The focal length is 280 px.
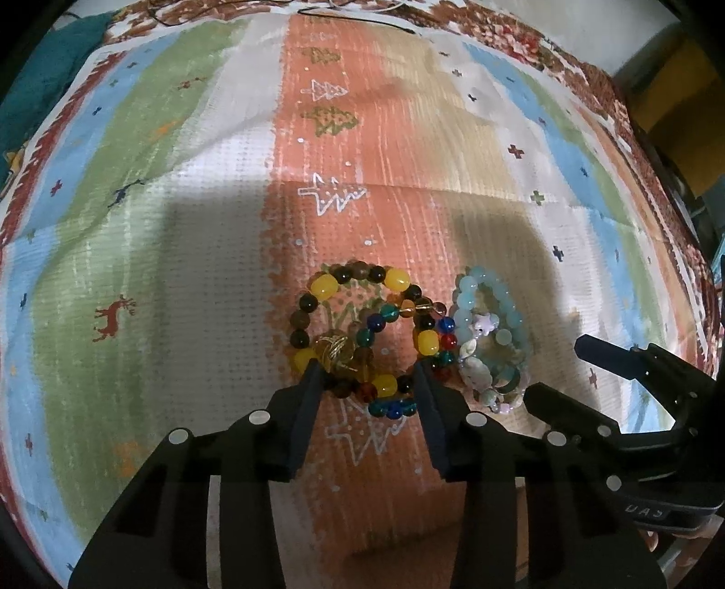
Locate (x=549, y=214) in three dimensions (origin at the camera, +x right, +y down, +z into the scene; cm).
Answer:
(17.2, -8.0, 21.3)

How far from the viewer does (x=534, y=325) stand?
0.569 ft

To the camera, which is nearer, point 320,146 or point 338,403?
point 338,403

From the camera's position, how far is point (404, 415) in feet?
0.443

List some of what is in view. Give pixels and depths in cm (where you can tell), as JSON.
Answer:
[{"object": "striped cloth", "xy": [181, 226], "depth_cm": 13.4}, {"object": "dark cable", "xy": [357, 20]}]

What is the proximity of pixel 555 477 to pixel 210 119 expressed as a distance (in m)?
0.278

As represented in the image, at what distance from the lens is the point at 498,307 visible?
16.9cm

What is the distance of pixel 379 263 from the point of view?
157mm

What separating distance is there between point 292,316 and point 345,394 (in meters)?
0.047

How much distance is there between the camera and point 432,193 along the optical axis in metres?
0.183

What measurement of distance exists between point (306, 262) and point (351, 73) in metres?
0.219

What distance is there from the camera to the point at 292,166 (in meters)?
0.161

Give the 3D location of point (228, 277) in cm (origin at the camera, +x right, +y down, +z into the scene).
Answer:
(-7.4, -1.1, 13.4)

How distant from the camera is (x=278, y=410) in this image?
83mm

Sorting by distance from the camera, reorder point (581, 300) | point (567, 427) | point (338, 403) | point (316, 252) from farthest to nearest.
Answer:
point (581, 300) → point (316, 252) → point (338, 403) → point (567, 427)

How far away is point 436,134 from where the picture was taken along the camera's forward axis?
0.205 metres

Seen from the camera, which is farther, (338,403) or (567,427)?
(338,403)

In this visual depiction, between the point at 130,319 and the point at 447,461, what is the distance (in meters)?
0.164
